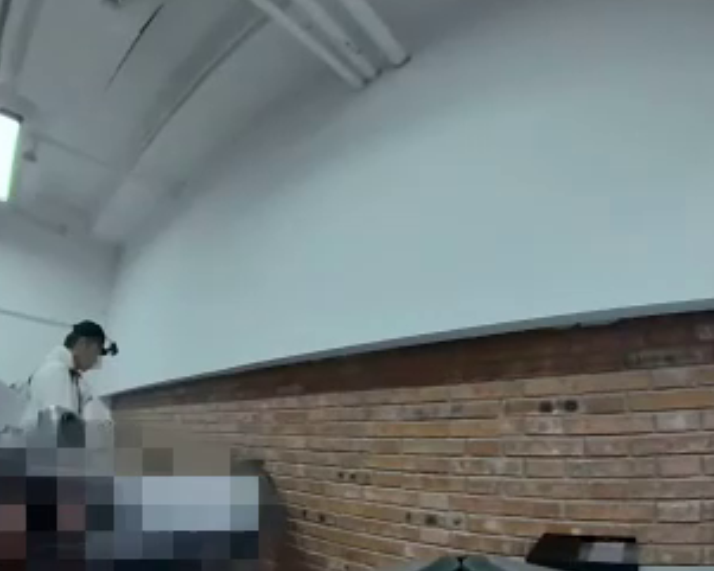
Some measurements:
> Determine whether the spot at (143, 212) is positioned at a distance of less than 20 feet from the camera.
yes
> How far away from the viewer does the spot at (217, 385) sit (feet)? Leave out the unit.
6.8
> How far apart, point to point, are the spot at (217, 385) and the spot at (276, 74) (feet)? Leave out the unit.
6.2
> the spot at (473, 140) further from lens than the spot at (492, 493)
yes
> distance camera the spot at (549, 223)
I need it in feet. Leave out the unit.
3.0
